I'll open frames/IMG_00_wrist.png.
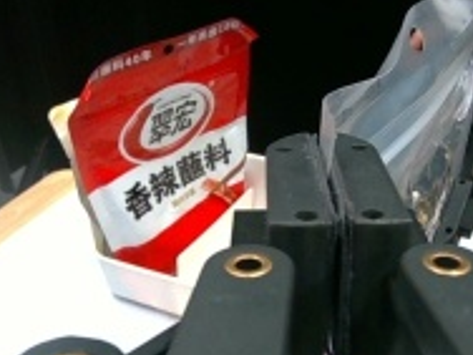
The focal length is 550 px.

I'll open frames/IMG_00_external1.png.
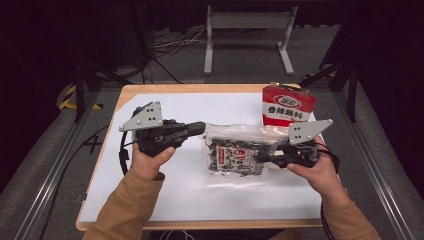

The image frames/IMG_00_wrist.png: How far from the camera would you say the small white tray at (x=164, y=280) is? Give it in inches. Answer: ~16.7 in
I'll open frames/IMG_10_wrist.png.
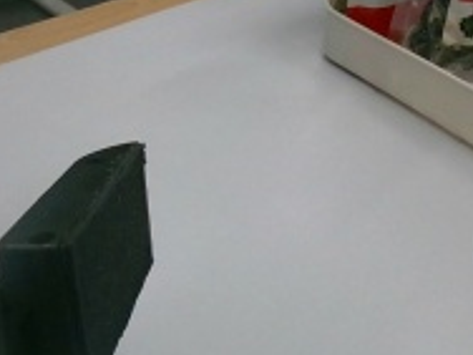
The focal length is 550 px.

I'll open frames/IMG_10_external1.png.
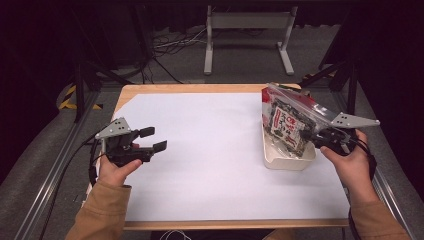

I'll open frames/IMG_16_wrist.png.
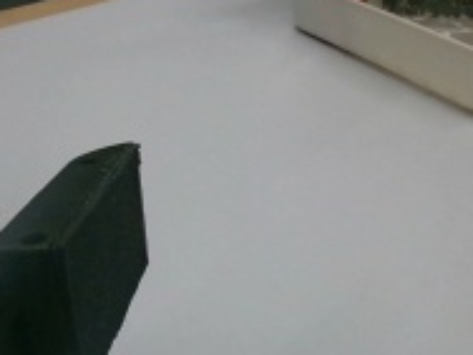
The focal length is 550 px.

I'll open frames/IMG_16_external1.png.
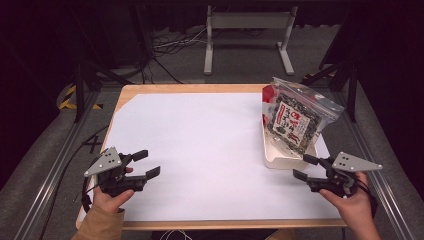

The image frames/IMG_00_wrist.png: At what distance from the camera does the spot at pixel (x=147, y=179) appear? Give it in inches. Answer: ~17.2 in
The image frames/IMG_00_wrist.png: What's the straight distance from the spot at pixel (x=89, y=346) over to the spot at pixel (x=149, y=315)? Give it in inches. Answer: ~16.1 in
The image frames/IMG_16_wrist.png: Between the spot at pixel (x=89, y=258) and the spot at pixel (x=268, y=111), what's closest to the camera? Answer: the spot at pixel (x=89, y=258)
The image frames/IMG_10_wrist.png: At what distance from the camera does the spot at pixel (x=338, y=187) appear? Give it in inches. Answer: ~14.3 in
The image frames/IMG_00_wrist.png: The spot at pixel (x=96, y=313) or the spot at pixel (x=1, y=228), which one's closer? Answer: the spot at pixel (x=96, y=313)
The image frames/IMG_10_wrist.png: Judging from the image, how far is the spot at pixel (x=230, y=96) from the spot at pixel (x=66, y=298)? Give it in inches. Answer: ~14.4 in
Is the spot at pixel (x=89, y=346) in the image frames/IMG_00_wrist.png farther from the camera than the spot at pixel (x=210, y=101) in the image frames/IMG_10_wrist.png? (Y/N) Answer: N
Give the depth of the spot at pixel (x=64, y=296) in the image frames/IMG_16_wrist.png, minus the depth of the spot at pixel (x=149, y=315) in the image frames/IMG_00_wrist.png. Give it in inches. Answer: -15.0 in
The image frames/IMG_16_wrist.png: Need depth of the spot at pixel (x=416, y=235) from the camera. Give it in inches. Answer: ~11.8 in
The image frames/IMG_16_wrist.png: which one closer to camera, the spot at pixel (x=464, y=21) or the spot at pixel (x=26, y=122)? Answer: the spot at pixel (x=26, y=122)
